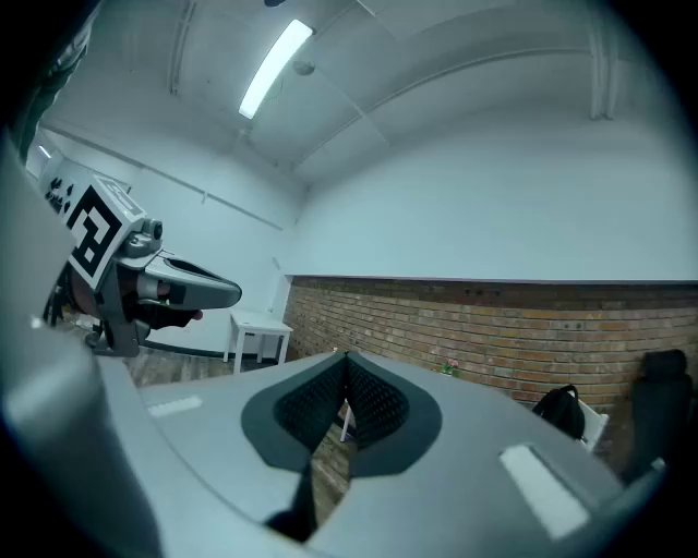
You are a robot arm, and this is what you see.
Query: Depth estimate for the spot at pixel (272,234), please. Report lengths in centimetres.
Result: 235.7 centimetres
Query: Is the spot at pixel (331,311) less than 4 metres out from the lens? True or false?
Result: true
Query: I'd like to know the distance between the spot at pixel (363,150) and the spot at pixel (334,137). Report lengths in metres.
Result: 0.421 metres
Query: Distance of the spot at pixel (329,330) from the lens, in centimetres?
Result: 165.0 centimetres
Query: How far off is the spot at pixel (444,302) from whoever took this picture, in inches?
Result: 40.0 inches
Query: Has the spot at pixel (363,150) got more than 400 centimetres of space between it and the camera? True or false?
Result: false
